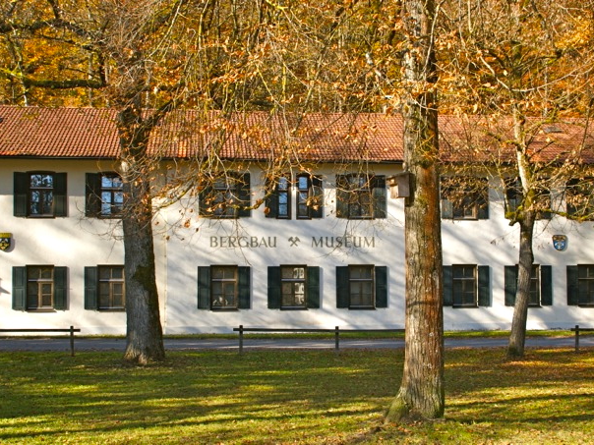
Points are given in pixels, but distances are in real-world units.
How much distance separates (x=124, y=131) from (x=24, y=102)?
8.71m

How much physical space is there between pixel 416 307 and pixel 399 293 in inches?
746

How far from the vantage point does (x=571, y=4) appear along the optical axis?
11.9m

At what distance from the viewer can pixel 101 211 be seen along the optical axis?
91.8ft

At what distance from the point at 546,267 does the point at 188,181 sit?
71.0 ft

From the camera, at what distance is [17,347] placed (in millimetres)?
23839

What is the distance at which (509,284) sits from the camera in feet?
98.5

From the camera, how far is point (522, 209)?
18.5 metres

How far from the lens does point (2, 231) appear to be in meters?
27.8

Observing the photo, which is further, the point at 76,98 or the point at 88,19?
the point at 76,98

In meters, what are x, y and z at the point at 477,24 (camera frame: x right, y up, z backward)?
(2.21, 2.43, -10.51)

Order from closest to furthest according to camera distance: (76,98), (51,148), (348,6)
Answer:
1. (348,6)
2. (51,148)
3. (76,98)

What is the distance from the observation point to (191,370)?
18.0m

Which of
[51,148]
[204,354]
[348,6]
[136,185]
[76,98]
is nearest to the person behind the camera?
[348,6]

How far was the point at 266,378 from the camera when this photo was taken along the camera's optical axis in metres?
16.9

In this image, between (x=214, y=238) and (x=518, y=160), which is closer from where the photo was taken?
(x=518, y=160)

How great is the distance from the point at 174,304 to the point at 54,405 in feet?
49.9

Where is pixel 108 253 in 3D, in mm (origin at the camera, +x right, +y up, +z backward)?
(-6208, -1037, -28160)

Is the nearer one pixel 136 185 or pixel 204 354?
pixel 136 185

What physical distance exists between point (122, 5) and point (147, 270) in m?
6.30

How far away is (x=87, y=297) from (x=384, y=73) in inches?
767

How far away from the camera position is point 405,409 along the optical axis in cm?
1029

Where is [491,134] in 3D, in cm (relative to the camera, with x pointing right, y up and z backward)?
(321, 146, -1421)
